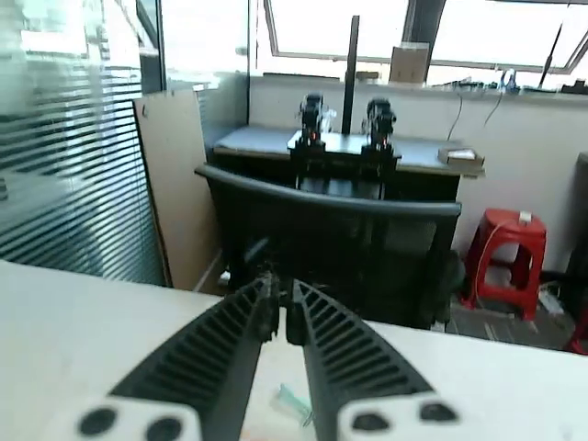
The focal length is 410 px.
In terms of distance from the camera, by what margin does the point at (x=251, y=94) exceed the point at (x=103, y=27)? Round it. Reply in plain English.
Something like 1.1 meters.
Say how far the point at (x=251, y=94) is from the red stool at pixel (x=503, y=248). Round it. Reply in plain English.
About 1.5 meters, straight-line.
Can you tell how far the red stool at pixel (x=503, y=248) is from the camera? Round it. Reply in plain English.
I'd say 2.2 meters.
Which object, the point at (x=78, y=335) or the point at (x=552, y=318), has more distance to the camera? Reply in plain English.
The point at (x=552, y=318) is deeper.
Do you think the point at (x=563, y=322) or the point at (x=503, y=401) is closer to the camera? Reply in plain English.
I'd say the point at (x=503, y=401).
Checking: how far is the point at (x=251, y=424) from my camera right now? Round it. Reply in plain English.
Depth: 0.5 meters.
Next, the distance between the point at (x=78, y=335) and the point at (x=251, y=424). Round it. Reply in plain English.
approx 0.3 meters
